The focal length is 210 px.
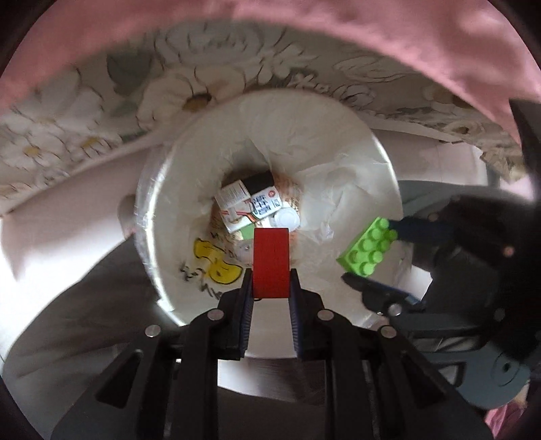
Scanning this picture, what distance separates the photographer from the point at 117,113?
0.088 m

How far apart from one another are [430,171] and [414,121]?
0.568 metres

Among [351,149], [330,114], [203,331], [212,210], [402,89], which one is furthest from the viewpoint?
[212,210]

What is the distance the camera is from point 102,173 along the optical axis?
0.357 metres

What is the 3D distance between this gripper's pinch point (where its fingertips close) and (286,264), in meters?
0.026

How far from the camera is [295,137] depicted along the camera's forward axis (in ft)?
0.756

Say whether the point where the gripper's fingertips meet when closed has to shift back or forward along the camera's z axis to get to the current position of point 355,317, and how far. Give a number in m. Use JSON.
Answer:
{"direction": "forward", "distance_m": 0.063}

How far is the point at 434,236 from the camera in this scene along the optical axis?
0.106 m

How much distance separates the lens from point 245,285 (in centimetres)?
10.1

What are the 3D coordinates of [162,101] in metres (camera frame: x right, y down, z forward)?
(-0.075, -0.083, 0.107)

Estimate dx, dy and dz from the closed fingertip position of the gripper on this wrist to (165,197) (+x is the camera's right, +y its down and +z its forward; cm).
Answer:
(-8.4, -5.7, 1.6)

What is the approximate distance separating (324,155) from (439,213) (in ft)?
0.532

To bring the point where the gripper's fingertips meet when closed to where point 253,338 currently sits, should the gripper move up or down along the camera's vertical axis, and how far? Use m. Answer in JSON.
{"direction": "down", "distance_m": 0.080}

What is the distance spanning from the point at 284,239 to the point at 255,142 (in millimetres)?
170

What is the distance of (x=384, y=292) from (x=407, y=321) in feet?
0.078

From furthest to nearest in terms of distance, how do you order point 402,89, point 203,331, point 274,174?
point 274,174 → point 402,89 → point 203,331

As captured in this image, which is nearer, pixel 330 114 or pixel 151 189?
pixel 151 189

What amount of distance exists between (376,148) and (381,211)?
6.9 cm

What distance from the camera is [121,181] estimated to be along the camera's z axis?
1.218ft

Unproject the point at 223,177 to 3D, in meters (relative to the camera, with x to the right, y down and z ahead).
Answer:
(-0.084, -0.080, 0.340)

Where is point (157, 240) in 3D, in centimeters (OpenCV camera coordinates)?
(-9.0, 1.2, 14.4)

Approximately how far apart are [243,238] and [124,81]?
35.8cm

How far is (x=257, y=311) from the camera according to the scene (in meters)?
0.235

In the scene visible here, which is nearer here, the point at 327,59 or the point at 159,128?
the point at 327,59

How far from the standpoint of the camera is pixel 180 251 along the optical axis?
0.199 meters

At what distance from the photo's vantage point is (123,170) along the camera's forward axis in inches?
14.61

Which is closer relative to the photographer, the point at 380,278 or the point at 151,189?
the point at 151,189
